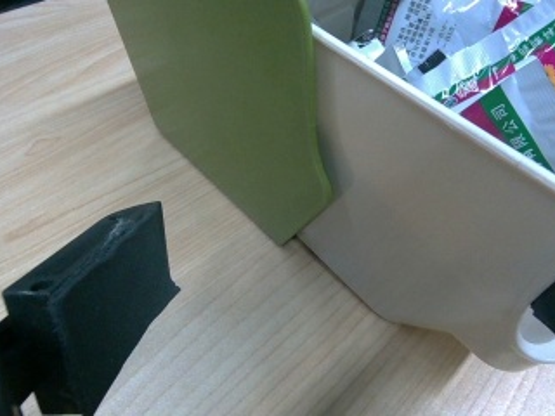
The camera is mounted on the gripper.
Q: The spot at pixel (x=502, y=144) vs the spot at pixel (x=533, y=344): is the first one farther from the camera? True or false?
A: false
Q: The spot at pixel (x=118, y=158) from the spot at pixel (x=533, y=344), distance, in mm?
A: Roughly 222 mm.
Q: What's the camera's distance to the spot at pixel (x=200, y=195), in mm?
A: Somewhere near 212 mm.
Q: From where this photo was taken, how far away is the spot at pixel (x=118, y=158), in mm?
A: It's 232 mm away.
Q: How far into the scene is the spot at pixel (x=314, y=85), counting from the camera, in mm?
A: 94 mm, roughly.
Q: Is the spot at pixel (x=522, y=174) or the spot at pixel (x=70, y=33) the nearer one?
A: The closer one is the spot at pixel (x=522, y=174).
